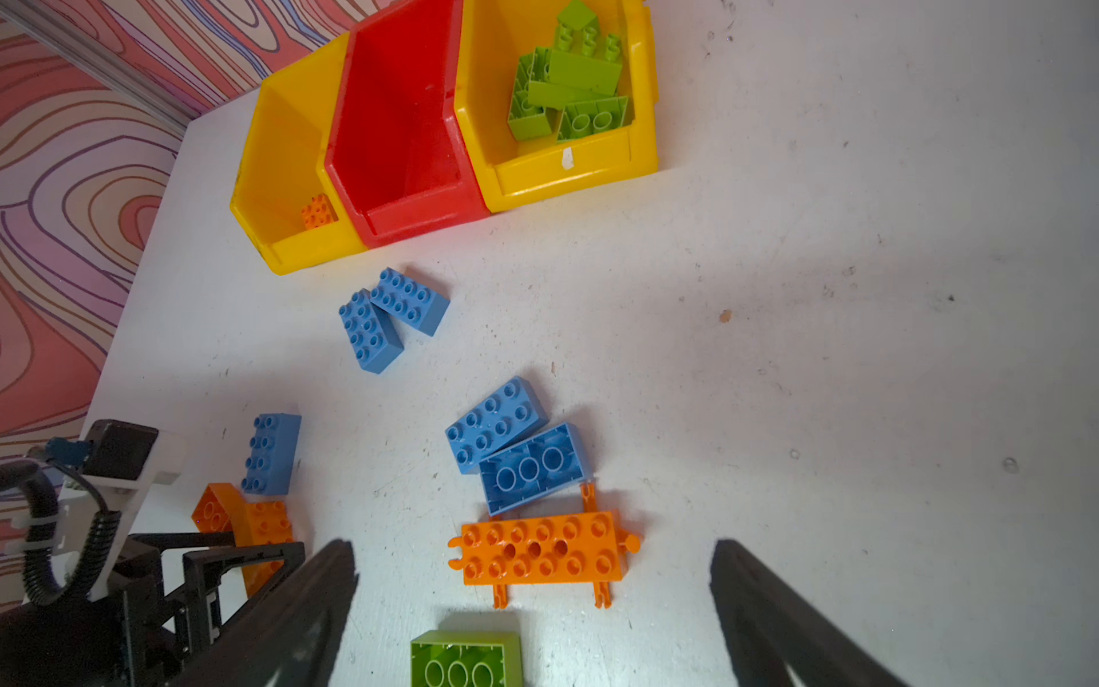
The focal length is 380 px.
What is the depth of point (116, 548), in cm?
21.6
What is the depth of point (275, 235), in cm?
38.1
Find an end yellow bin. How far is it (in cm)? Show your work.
Position in the image: (280, 177)
Opposite edges: (285, 67), (301, 268)
Size in pixels = √((301 − 285)² + (268 − 67)²) = 202 px
Physical size ≈ 18.7 cm
Depth = focal length × physical size / size in pixels = 380 × 18.7 / 202 = 35.2 cm
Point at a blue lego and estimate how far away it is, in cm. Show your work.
Position in the image: (509, 416)
Opposite edges: (453, 451), (535, 397)
Size in pixels = √((535 − 453)² + (451 − 397)²) = 98 px
Physical size ≈ 6.6 cm
Depth = focal length × physical size / size in pixels = 380 × 6.6 / 98 = 25.6 cm
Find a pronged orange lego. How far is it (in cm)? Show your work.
Position in the image: (555, 549)
Opposite edges: (481, 585), (632, 533)
Size in pixels = √((632 − 481)² + (585 − 533)²) = 160 px
Physical size ≈ 9.3 cm
Depth = focal length × physical size / size in pixels = 380 × 9.3 / 160 = 22.1 cm
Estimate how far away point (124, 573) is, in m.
0.225
